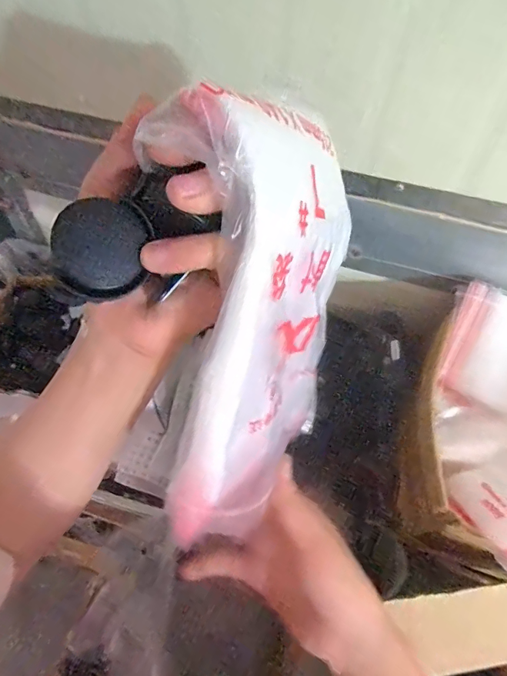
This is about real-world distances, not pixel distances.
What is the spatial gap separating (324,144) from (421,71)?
191 millimetres

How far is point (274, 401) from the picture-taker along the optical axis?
0.214 metres

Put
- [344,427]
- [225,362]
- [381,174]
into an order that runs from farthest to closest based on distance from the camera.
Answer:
[344,427] → [381,174] → [225,362]

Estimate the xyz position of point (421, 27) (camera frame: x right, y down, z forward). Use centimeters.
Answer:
(13.3, -24.7, 33.8)

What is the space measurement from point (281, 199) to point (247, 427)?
4.04 inches

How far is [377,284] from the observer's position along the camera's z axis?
52.9 cm

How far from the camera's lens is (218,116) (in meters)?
0.154

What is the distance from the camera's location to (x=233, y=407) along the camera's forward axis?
195 millimetres

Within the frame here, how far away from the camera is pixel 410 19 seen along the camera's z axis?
0.337 m

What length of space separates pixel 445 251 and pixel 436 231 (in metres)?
0.029

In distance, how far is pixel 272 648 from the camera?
399mm

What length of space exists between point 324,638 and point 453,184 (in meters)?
0.415

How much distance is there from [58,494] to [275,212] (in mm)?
237

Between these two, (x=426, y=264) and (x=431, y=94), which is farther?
(x=426, y=264)

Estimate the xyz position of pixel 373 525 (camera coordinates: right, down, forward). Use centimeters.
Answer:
(13.2, 20.7, 47.0)

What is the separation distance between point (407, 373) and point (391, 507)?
0.153 meters

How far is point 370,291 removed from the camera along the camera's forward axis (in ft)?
1.724

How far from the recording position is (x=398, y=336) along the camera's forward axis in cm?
51.7

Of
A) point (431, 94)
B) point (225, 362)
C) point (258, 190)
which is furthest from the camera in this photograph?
point (431, 94)

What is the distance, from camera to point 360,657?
0.277 metres

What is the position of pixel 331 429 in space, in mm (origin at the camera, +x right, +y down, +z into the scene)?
(92, 108, 504)

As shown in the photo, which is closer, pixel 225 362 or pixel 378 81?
pixel 225 362

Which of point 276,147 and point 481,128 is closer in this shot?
point 276,147
